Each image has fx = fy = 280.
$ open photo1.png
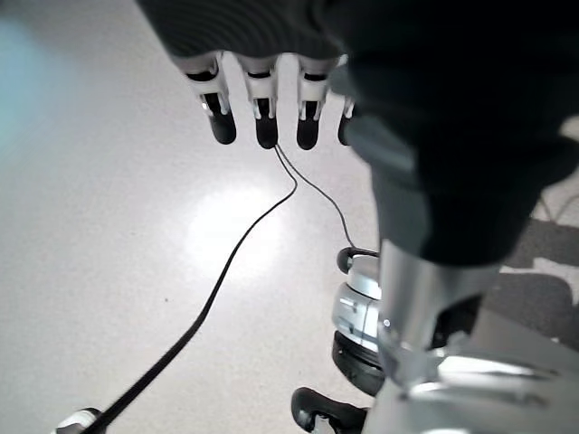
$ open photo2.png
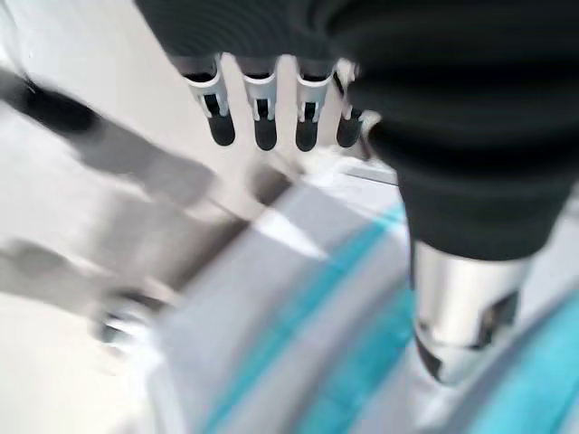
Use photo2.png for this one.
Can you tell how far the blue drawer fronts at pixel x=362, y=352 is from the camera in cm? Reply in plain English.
Seen from the camera, the blue drawer fronts at pixel x=362, y=352 lies at a depth of 29.2 cm.
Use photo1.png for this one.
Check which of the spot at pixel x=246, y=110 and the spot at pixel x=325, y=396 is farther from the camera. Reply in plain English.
Of the spot at pixel x=246, y=110 and the spot at pixel x=325, y=396, the one farther from the camera is the spot at pixel x=246, y=110.
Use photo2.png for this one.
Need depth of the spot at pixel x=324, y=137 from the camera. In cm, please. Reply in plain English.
Along the camera's viewing axis, the spot at pixel x=324, y=137 is 72.6 cm out.
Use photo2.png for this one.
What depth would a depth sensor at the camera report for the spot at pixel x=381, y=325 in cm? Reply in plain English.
The estimated depth of the spot at pixel x=381, y=325 from the camera is 30.3 cm.
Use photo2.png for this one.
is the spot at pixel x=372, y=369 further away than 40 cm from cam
no
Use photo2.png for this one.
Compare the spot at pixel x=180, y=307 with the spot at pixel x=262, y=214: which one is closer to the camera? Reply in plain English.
In the comparison between the spot at pixel x=180, y=307 and the spot at pixel x=262, y=214, the closer to the camera is the spot at pixel x=180, y=307.
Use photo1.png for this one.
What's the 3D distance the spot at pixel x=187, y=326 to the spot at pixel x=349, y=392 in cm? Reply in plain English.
A straight line from the spot at pixel x=187, y=326 to the spot at pixel x=349, y=392 would be 35.1 cm long.
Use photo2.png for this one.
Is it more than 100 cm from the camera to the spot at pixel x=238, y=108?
no
